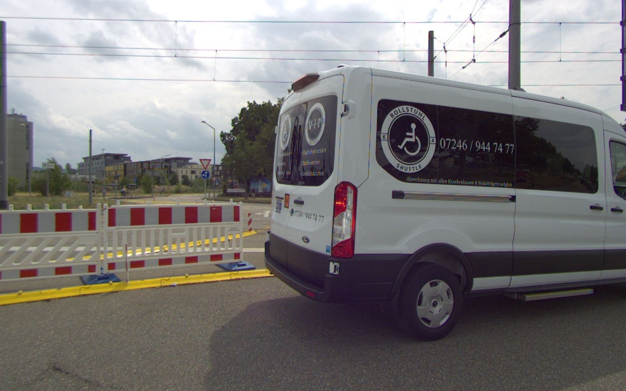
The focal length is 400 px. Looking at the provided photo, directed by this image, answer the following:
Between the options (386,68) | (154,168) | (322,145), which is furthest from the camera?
(154,168)

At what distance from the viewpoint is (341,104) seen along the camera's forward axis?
3321 mm

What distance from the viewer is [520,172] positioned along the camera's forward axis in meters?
4.36

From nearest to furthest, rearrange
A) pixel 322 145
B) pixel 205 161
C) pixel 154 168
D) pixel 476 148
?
1. pixel 322 145
2. pixel 476 148
3. pixel 205 161
4. pixel 154 168

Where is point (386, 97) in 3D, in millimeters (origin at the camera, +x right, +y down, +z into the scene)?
(639, -830, 3506)

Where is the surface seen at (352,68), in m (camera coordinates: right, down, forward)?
(0.34, -1.05, 3.40)

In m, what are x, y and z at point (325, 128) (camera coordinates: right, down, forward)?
(0.10, -0.53, 3.29)

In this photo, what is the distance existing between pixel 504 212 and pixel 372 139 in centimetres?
175

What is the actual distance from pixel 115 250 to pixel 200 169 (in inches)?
810

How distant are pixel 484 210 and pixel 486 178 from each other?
0.31 meters

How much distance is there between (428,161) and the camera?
3.84m

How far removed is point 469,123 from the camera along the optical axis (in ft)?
12.8

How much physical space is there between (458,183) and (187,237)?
6519 mm

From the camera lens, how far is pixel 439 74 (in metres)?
3.81

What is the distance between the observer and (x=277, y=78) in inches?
164

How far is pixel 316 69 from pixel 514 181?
2.36 meters

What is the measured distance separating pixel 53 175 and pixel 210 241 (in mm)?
70505

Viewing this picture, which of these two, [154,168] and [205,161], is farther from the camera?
[154,168]

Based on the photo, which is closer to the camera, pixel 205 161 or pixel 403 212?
pixel 403 212

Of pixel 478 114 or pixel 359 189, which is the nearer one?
pixel 359 189

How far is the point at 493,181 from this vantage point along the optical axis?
404 cm

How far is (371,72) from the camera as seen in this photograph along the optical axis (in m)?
3.47

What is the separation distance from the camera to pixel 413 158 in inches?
142
